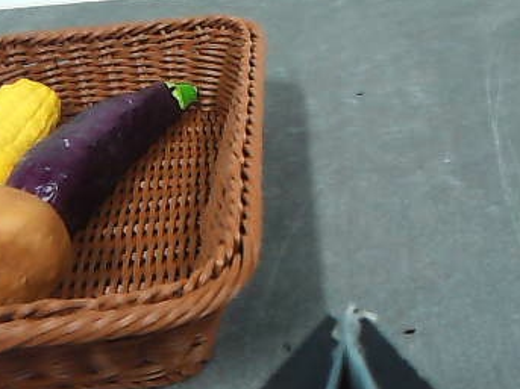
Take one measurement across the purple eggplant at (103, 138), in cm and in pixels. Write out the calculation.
Actual size ≈ 3.7 cm
Endpoints: (79, 116), (134, 166)
Apparent size = sqrt((134 - 79)^2 + (166 - 116)^2) = 74 px
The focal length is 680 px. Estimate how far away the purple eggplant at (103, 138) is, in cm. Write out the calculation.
Distance from the camera = focal length * actual size / apparent size = 680 * 3.7 / 74 = 34.0 cm
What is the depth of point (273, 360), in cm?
28.3
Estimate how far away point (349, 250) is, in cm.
34.0
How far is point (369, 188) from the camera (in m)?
0.387
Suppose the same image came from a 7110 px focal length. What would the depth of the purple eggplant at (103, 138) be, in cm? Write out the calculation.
Distance from the camera = focal length * actual size / apparent size = 7110 * 3.7 / 74 = 355.5 cm
